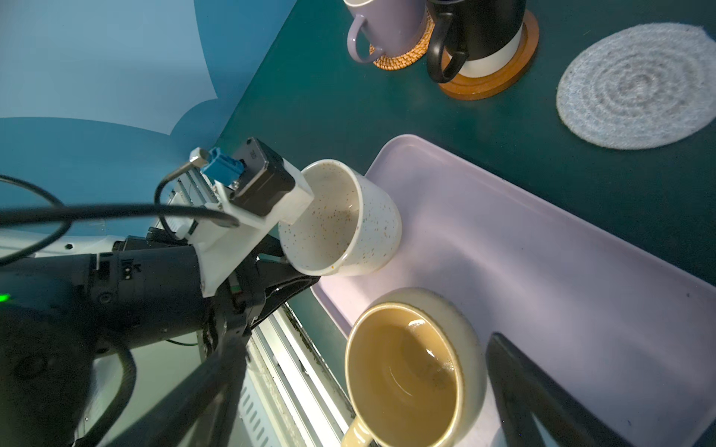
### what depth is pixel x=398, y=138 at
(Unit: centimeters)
31.1

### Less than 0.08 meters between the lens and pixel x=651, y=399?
no

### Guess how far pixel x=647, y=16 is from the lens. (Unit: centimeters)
22.4

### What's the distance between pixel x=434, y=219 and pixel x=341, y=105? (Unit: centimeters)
22.8

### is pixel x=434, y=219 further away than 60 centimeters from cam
no

